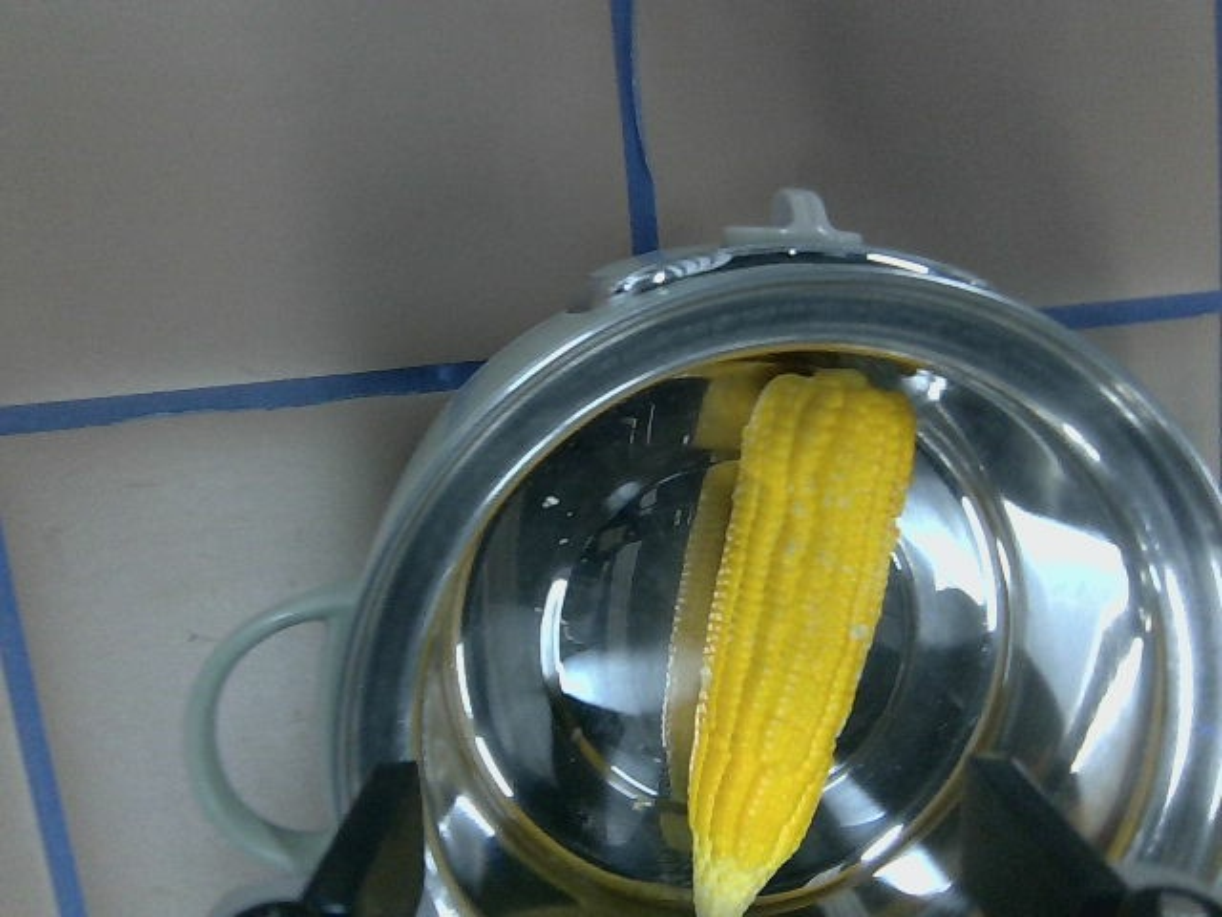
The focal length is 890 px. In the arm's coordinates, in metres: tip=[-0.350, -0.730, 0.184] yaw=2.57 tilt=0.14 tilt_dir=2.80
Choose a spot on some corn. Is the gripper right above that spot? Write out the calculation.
Corn: at (829, 440)
Where the gripper would land: (601, 599)
Offset right in the picture ≈ 0.058 m
Offset up in the picture ≈ 0.055 m
Picture right, in the arm's axes = (cos(yaw), sin(yaw)) = (cos(2.57), sin(2.57)) = (-0.841, 0.541)
Picture up, in the arm's axes = (-sin(yaw), cos(yaw)) = (-0.541, -0.841)
Move = offset right × picture right + offset up × picture up = 0.058 × (-0.841, 0.541) + 0.055 × (-0.541, -0.841) = (-0.079, -0.015) m
New position = tip + move = (-0.350, -0.730) + (-0.079, -0.015) = (-0.429, -0.745) m
Length of the move = √((-0.079)² + (-0.015)²) = 0.080 m
Lined up (within 0.02 m)? 0.080 ≥ 0.02, so no
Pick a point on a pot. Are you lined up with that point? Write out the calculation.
Pot: at (1093, 648)
Where the gripper would land: (601, 599)
Offset right in the picture ≈ 0.142 m
Offset up in the picture ≈ -0.011 m
Picture right, in the arm's axes = (cos(yaw), sin(yaw)) = (cos(2.57), sin(2.57)) = (-0.841, 0.541)
Picture up, in the arm's axes = (-sin(yaw), cos(yaw)) = (-0.541, -0.841)
Move = offset right × picture right + offset up × picture up = 0.142 × (-0.841, 0.541) + (-0.011) × (-0.541, -0.841) = (-0.113, 0.086) m
New position = tip + move = (-0.350, -0.730) + (-0.113, 0.086) = (-0.463, -0.644) m
Length of the move = √((-0.113)² + 0.086²) = 0.142 m
Lined up (within 0.02 m)? 0.142 ≥ 0.02, so no
